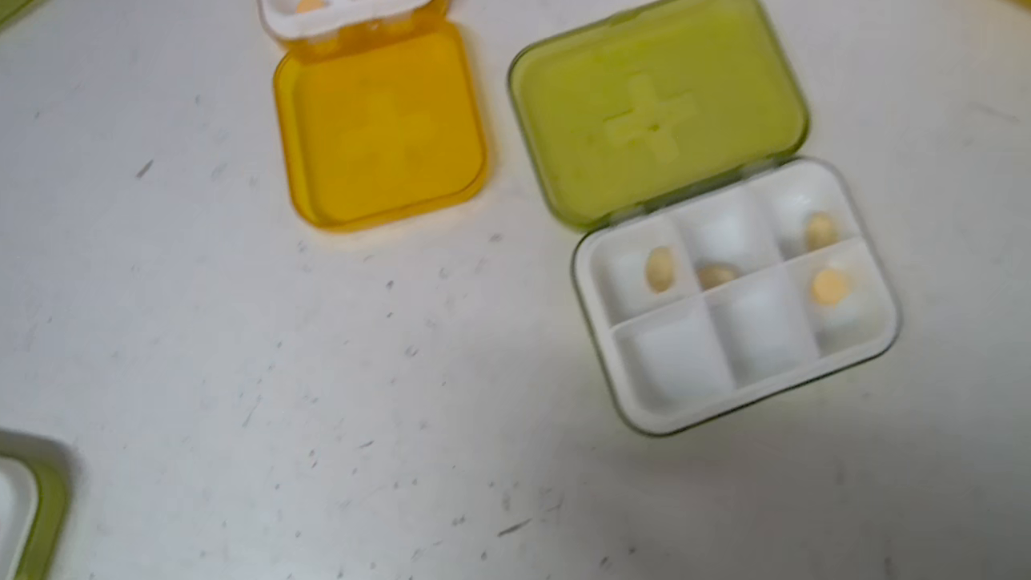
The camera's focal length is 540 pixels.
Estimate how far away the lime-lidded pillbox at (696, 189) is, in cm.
19.6
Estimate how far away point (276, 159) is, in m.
0.204
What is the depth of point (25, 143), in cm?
20.8
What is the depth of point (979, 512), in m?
0.176
